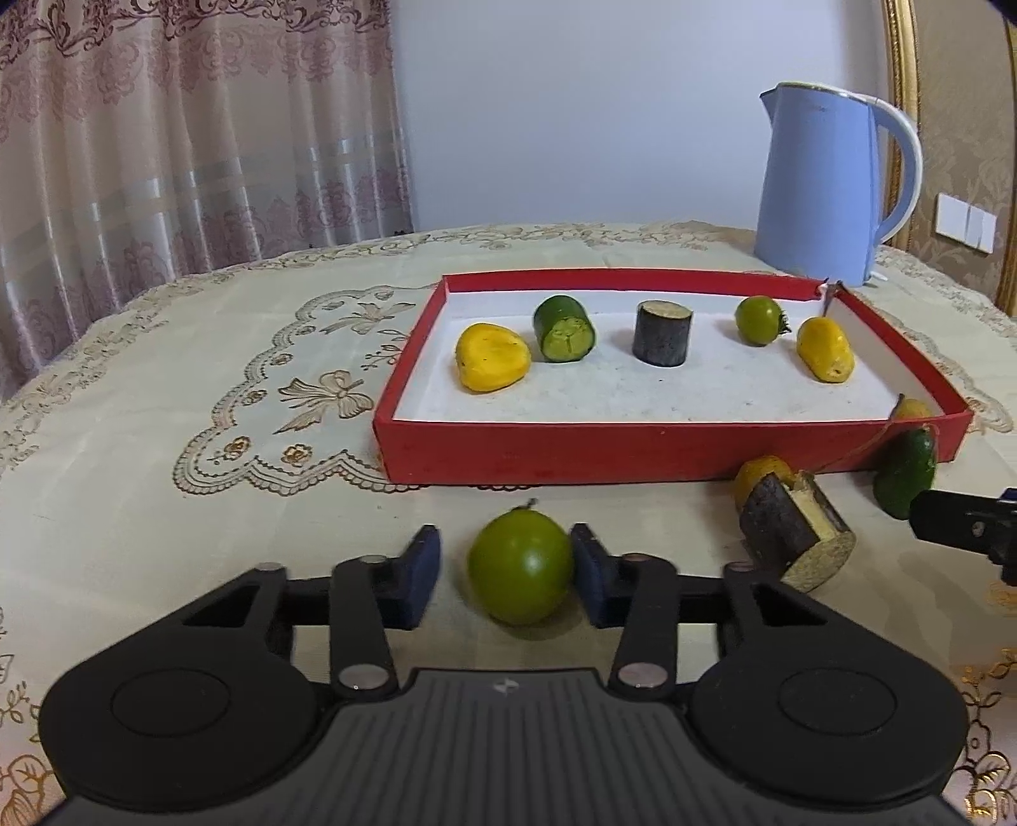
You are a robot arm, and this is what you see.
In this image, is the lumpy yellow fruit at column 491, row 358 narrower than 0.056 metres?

Yes.

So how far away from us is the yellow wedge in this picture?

Depth: 0.246 metres.

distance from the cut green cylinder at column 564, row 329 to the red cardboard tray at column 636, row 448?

Around 0.105 metres.

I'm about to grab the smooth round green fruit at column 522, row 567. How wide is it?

Maybe 0.034 metres.

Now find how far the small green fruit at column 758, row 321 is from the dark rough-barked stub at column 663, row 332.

0.083 metres or so.

